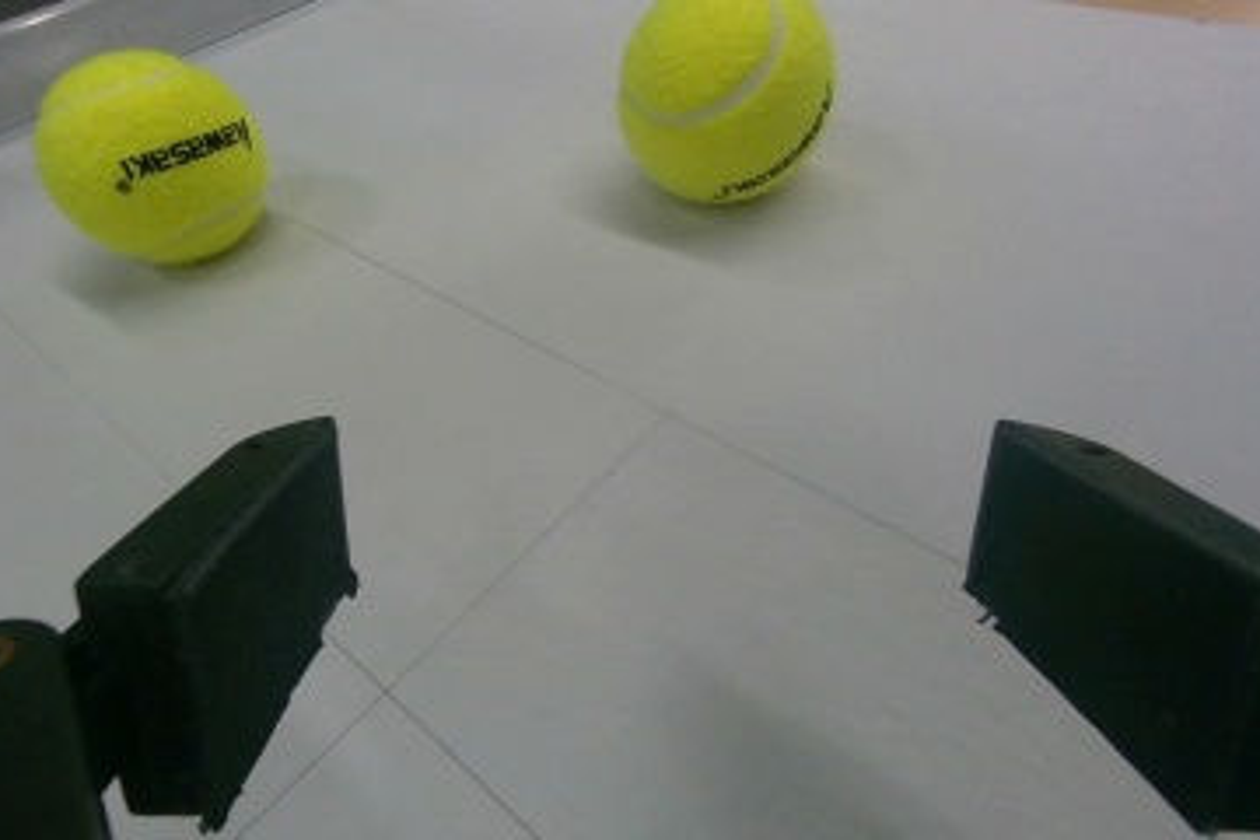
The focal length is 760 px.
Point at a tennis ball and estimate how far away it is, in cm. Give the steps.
Location: (729, 61)
Endpoints: (621, 101), (831, 101)
Apparent size = 831 - 621 = 210 px
Real size ~ 6.1 cm
Depth = focal length * real size / apparent size = 760 * 6.1 / 210 = 22.1 cm
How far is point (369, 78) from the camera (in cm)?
36.2
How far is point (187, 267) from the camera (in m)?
0.265
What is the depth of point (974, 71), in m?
0.306
